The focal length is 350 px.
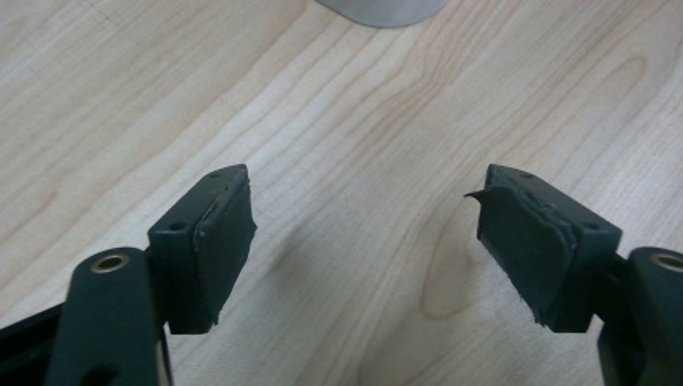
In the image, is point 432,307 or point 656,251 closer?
point 656,251

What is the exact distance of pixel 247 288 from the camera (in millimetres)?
113

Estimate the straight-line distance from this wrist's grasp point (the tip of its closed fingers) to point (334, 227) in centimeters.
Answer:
1.7

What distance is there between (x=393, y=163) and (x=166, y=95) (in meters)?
0.097

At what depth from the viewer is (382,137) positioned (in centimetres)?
12.7

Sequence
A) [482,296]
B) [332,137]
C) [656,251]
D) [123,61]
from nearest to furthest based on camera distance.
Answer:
1. [656,251]
2. [482,296]
3. [332,137]
4. [123,61]

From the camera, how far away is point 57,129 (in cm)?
14.3

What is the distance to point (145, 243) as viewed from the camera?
122 millimetres

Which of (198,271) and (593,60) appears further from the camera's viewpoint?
(593,60)

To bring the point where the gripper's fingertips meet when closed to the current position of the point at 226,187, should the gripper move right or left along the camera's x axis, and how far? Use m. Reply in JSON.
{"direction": "left", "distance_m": 0.038}

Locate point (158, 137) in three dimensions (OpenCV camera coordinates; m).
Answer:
(-0.072, -0.022, 0.137)

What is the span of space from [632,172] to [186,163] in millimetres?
156

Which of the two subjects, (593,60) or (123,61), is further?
(123,61)

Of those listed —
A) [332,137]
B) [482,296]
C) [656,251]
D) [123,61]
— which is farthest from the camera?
[123,61]

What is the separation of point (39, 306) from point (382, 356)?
11.5cm

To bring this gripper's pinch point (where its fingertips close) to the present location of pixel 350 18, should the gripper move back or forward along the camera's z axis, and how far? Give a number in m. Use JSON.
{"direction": "forward", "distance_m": 0.037}

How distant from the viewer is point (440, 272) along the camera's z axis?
0.109 m

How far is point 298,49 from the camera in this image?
146mm

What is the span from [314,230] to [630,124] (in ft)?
0.378

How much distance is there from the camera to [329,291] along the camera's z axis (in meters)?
0.110

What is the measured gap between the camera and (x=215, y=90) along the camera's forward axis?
142mm

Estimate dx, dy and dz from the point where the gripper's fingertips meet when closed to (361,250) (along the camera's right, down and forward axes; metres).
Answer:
(-0.003, 0.016, 0.002)

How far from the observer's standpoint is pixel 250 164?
0.422 ft

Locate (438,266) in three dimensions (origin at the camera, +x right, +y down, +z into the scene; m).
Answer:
(0.030, 0.023, 0.109)

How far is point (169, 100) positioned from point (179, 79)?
0.034 feet

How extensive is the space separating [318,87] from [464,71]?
0.057m

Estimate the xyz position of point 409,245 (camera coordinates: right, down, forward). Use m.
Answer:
(0.022, 0.017, 0.113)
